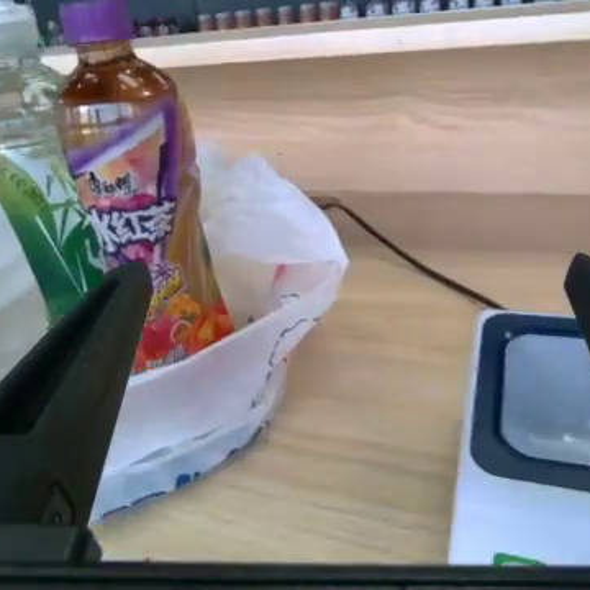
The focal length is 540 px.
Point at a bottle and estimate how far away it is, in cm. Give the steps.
Pixel: (123, 122)
Edge pixels: (79, 194), (196, 160)
Apparent span = sqrt((196 - 79)^2 + (194 - 160)^2) = 122 px
Physical span: about 5.9 cm
Distance = focal length * physical span / apparent span = 540 * 5.9 / 122 = 26.1 cm
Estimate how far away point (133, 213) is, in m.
0.261
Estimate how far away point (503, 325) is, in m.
0.253
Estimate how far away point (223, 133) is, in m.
0.619
